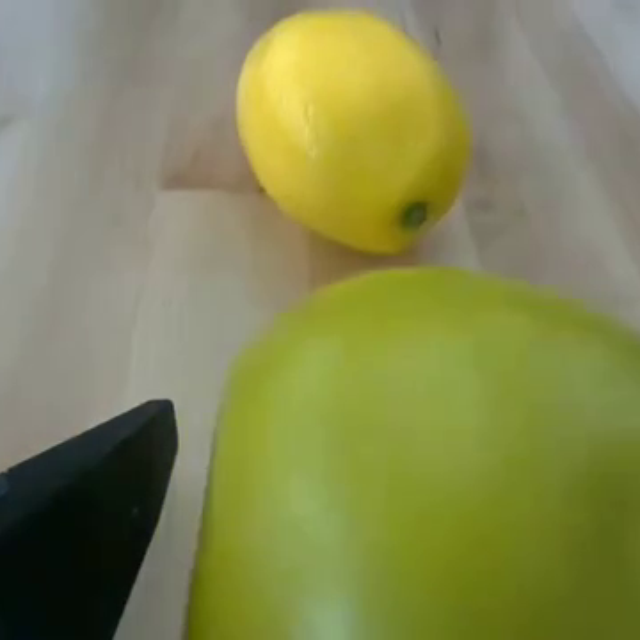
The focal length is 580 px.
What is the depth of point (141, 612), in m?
0.113
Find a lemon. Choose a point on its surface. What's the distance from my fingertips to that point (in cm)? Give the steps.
Where the fingertips would meet: pixel (389, 426), depth ≈ 11.0 cm
Lemon: pixel (349, 109), depth ≈ 12.8 cm
Ahead = object depth − fingertip depth = 12.8 − 11.0 = 1.8 cm
Right of the fingertips ≈ -0.7 cm
Down from the fingertips ≈ -6.7 cm
Total distance = √(ahead² + right² + down²) = √(1.8² + (-0.7)² + (-6.7)²) = 7.0 cm
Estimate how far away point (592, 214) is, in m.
0.182
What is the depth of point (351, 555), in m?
0.052
